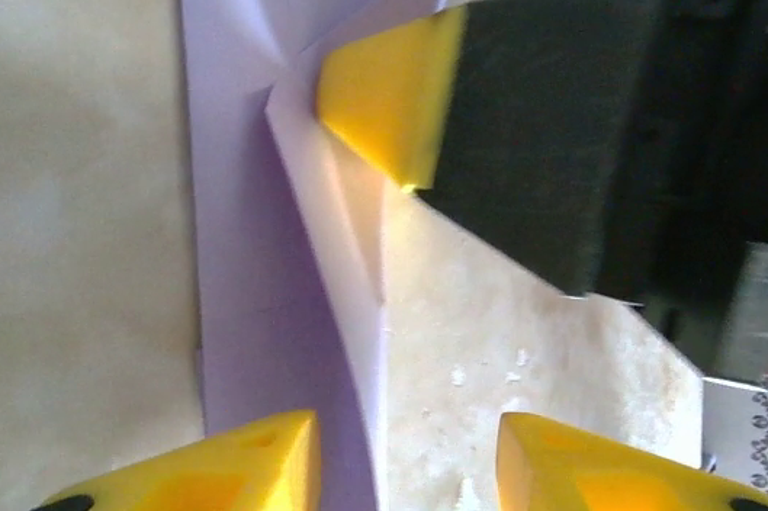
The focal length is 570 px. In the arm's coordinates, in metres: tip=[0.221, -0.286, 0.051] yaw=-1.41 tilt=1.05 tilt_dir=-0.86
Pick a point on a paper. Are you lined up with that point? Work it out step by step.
Paper: at (240, 169)
Spot straight below the gripper: (249, 401)
Gap right in the picture: about -0.003 m
Gap up in the picture: about 0.047 m
Picture right, in the arm's axes = (cos(yaw), sin(yaw)) = (cos(-1.41), sin(-1.41)) = (0.160, -0.987)
Picture up, in the arm's axes = (-sin(yaw), cos(yaw)) = (0.987, 0.160)
Move = gap right * picture right + gap up * picture up = -0.003 * (0.160, -0.987) + 0.047 * (0.987, 0.160) = (0.046, 0.010) m
Target = tip + move = (0.221, -0.286) + (0.046, 0.010) = (0.267, -0.276) m
Length of the move = sqrt(0.046^2 + 0.010^2) = 0.047 m
Lined up (within 0.02 m)? 0.047 >= 0.02, so no
